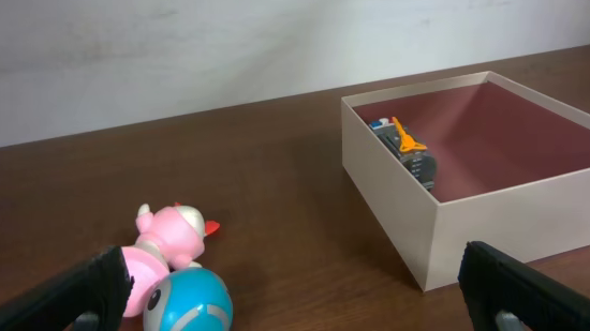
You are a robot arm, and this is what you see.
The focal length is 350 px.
Q1. Please report the left/right offset of the blue ball @ x=188, y=304 from the gripper.
A) right 6.9 centimeters
B) left 6.9 centimeters
A1. B

Q2. How far forward of the tool tip is the pink toy, along the tool axis?
A) 30.8 centimeters
B) 16.7 centimeters
A2. B

Q3. How deep is the blue ball @ x=188, y=304 relative to the fingertips, in the gripper's pointing direction?
A) 27.4 centimeters
B) 12.1 centimeters
C) 8.0 centimeters
D) 18.2 centimeters
A3. C

Q4. lateral delta fingertips to the pink toy
A) right 10.8 centimeters
B) left 10.8 centimeters
A4. B

Q5. Using the camera on my hand, how far up or down is the blue ball @ x=188, y=304 from where I point?
A) up 11.9 centimeters
B) down 11.9 centimeters
A5. B

